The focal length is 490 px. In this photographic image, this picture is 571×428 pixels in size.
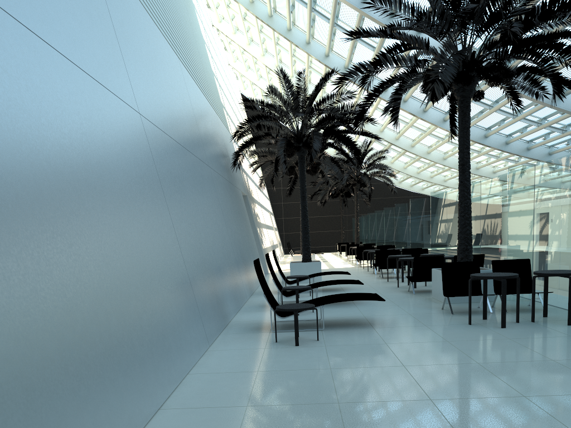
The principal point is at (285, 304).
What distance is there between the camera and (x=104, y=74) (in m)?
5.41

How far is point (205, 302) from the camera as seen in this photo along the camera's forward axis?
734 centimetres

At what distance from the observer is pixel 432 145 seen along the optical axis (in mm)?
26530

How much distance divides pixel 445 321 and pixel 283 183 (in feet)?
110

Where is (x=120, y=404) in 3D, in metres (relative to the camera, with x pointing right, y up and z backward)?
(-1.25, -0.76, -3.68)

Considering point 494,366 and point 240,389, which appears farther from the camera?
point 494,366

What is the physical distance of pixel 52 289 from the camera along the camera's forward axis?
124 inches

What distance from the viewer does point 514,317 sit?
26.3ft

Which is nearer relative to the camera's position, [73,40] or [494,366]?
[73,40]

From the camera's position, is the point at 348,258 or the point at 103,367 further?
the point at 348,258

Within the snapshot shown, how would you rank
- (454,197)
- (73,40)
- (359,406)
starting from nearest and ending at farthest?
(359,406), (73,40), (454,197)

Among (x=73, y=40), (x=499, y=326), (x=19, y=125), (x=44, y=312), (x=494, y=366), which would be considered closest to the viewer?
(x=44, y=312)

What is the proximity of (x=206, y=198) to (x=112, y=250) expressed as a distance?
5.76 metres

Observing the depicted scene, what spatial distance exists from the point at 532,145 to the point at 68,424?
73.2ft

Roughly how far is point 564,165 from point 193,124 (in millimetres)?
7393

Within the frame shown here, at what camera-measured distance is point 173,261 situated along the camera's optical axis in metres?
6.20

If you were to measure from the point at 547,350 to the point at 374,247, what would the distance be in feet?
61.2

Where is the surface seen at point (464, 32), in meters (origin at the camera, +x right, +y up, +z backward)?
(3.29, 5.02, -8.96)

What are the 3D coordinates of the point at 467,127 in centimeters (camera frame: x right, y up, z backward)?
(367, 358, -982)

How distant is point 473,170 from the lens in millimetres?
26975

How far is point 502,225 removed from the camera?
36.2 feet

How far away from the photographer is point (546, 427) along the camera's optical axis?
142 inches

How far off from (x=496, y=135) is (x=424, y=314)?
15.7 metres
